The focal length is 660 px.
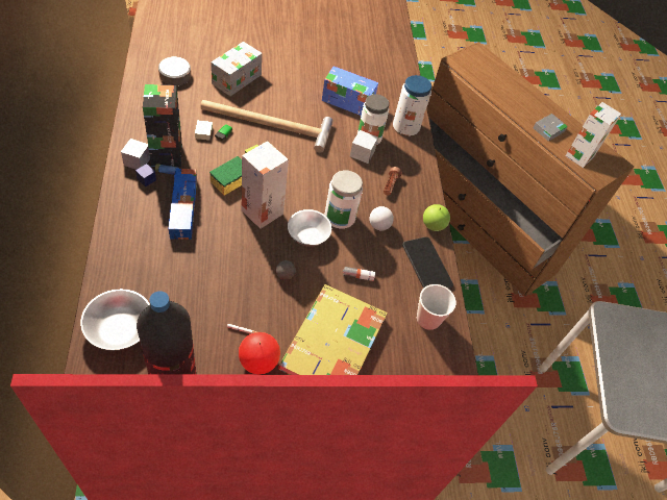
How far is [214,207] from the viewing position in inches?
60.89

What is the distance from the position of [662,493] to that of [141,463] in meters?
1.799

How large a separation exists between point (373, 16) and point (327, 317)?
3.651ft

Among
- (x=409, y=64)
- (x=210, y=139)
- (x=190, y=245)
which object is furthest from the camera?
(x=409, y=64)

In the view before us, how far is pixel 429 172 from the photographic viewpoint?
66.86 inches

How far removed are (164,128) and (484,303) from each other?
155.3 centimetres

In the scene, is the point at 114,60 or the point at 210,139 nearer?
the point at 210,139

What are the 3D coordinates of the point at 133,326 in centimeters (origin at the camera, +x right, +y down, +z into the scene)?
(-40.8, 15.6, 134.1)

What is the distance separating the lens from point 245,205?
1.520 metres

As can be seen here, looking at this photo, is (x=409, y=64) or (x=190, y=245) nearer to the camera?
(x=190, y=245)

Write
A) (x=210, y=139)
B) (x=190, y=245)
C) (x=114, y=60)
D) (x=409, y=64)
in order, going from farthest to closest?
(x=114, y=60) > (x=409, y=64) > (x=210, y=139) > (x=190, y=245)

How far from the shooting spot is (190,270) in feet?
4.722

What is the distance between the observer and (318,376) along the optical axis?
1.084 m

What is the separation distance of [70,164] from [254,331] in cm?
86.0

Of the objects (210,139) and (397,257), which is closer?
(397,257)

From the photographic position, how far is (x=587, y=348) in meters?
2.533

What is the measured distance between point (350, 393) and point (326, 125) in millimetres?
833

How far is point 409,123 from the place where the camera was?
172.2 cm

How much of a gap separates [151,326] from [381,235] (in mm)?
664

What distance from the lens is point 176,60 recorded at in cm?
177.5

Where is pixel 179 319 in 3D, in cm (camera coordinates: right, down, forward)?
(-25.2, 11.4, 107.8)

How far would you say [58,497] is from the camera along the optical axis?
1.826m

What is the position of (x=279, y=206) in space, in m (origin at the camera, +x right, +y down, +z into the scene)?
(-0.124, -0.100, 1.522)
